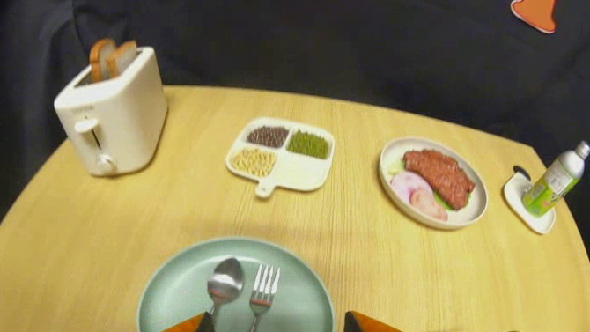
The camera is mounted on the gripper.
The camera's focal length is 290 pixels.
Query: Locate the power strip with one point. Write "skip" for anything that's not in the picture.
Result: skip
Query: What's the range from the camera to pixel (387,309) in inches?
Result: 11.2 in
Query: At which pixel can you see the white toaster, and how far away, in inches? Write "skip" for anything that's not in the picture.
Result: (114,114), 13.0 in
